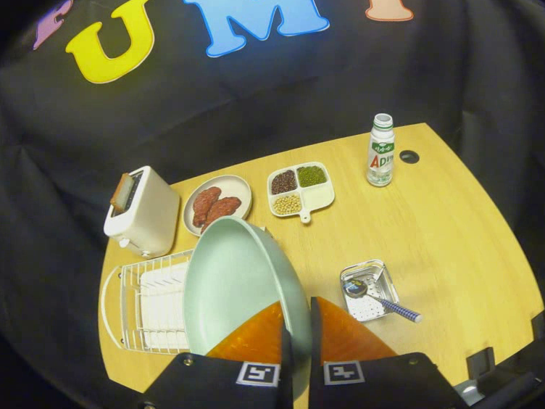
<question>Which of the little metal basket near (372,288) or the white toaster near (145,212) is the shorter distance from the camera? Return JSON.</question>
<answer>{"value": "little metal basket"}</answer>
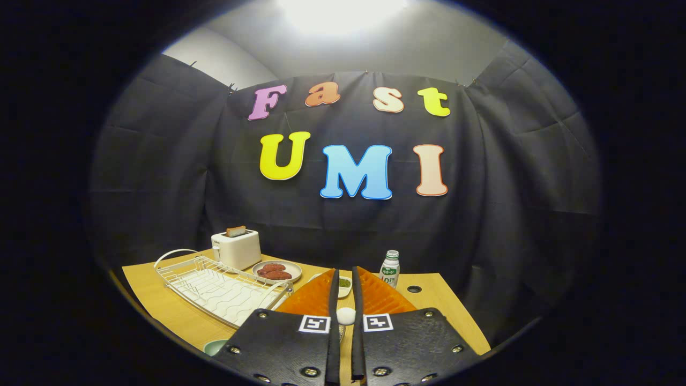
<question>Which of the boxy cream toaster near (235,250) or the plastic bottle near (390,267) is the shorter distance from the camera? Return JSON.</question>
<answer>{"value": "plastic bottle"}</answer>
